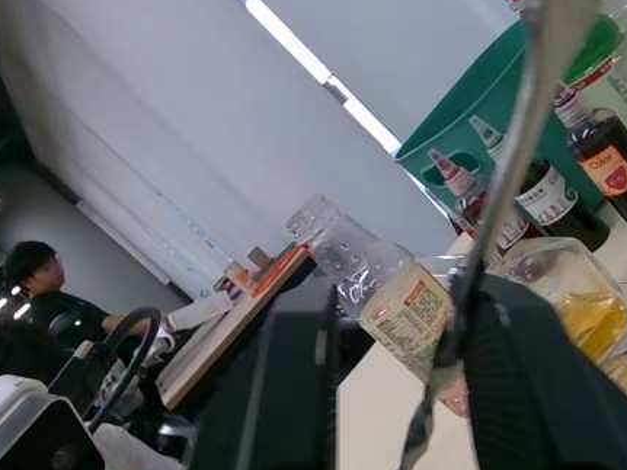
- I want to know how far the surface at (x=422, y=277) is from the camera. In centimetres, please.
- 40.4 cm from the camera.
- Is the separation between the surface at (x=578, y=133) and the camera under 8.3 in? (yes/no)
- No
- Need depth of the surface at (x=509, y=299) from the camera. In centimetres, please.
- Looks like 7.9 cm.
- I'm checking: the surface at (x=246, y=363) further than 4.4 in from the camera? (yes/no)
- No
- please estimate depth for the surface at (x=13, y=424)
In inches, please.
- The surface at (x=13, y=424) sits about 6.8 in away.
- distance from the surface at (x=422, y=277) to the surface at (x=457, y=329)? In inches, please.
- Looks like 12.7 in.
